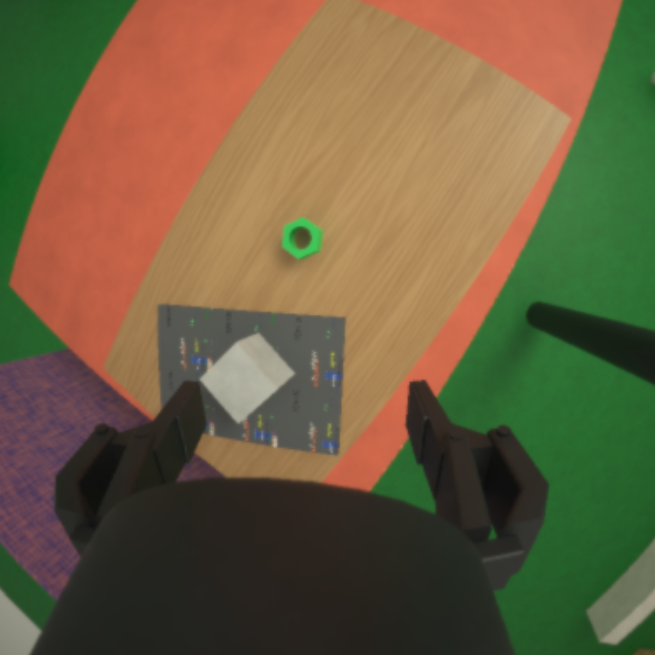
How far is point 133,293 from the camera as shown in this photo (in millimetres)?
480

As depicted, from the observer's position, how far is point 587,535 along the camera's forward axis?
4.094ft

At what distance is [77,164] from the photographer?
476 millimetres

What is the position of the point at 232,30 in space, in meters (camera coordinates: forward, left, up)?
(0.403, 0.128, 0.387)

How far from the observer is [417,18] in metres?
0.36

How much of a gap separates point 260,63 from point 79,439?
683 millimetres

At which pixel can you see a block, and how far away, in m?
(246,377), 0.384 m

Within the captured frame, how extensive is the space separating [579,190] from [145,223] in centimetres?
130.8

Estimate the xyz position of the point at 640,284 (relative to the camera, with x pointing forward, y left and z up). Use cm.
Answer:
(108.9, -111.5, 12.2)

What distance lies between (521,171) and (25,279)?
748 mm

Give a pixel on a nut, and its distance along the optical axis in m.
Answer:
[291,234], 0.412 m

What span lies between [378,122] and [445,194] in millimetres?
108

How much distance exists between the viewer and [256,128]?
0.42 meters

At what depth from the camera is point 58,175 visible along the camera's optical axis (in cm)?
48.7

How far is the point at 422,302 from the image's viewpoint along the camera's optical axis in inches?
16.08

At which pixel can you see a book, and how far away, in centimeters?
[295, 342], 43.3 centimeters

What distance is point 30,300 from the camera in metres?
0.53
